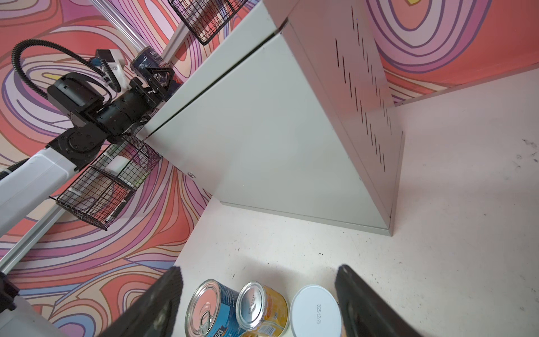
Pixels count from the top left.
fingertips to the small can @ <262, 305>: 256 millimetres
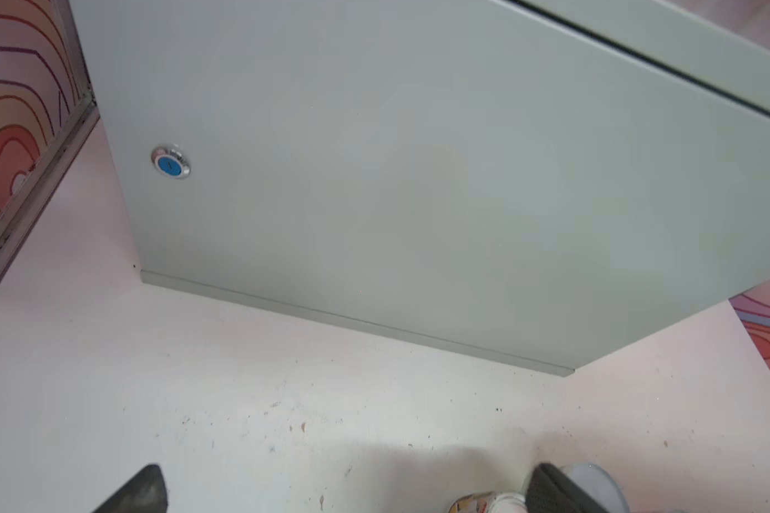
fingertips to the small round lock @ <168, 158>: 244 millimetres
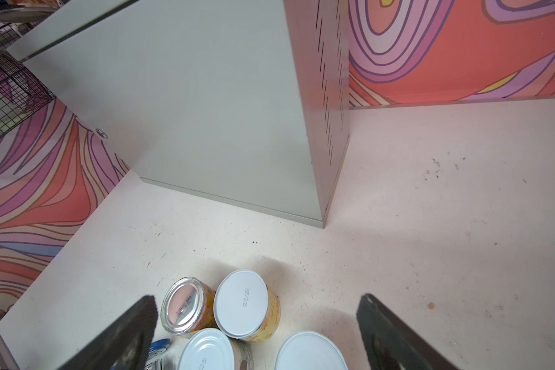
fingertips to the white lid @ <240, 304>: 196 millimetres
